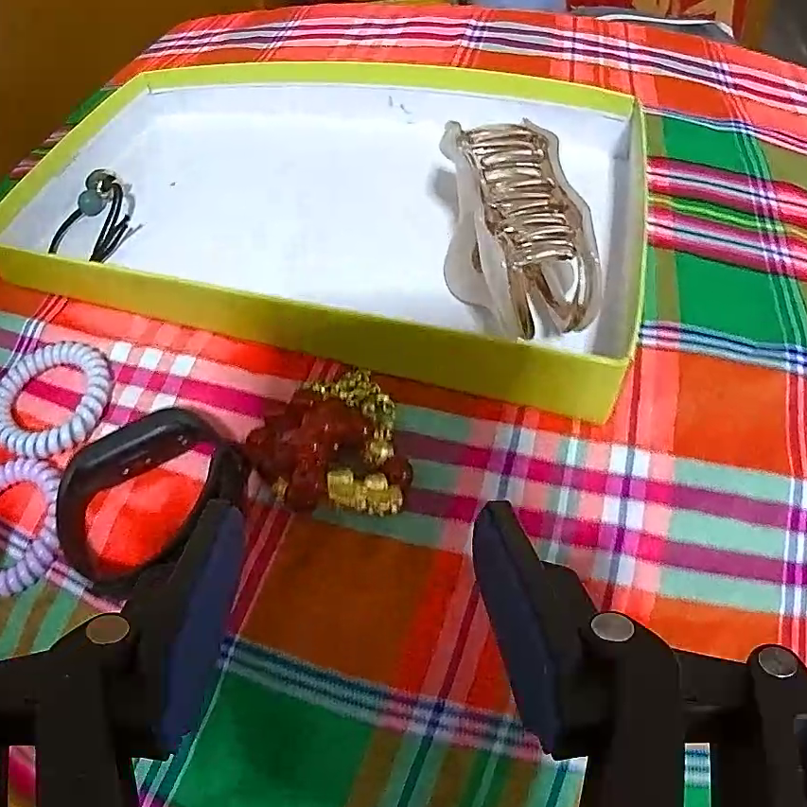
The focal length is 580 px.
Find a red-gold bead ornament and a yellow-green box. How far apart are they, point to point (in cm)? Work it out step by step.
Red-gold bead ornament: pixel (334, 446), depth ~ 16.1 cm
Yellow-green box: pixel (301, 307), depth ~ 17.2 cm
Difference across the image ~ 4.1 cm
Depth difference = 17.2 - 16.1 = 1.1 cm
Total distance = sqrt(difference across the image**2 + depth difference**2) = sqrt(4.1**2 + 1.1**2) = 4.2 cm
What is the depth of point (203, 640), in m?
0.086
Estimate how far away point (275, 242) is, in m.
0.234
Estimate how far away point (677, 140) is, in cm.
24.4
